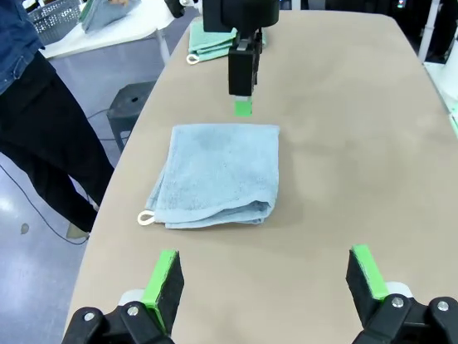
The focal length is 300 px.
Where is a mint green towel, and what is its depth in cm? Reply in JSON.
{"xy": [209, 41], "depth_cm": 66.2}
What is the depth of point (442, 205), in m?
0.387
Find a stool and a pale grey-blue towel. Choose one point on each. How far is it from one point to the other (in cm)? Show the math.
Stool: pixel (133, 105), depth: about 132.4 cm
Pale grey-blue towel: pixel (217, 174), depth: about 44.7 cm
Gap across the image: about 64.7 cm
Depth gap = 132.4 - 44.7 = 87.7 cm
Straight-line distance = sqrt(gap across the image^2 + depth gap^2) = sqrt(64.7^2 + 87.7^2) = 109.0 cm
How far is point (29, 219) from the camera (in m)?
1.460
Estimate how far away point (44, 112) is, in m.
0.648
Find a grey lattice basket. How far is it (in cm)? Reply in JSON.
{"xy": [59, 13], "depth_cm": 88.3}
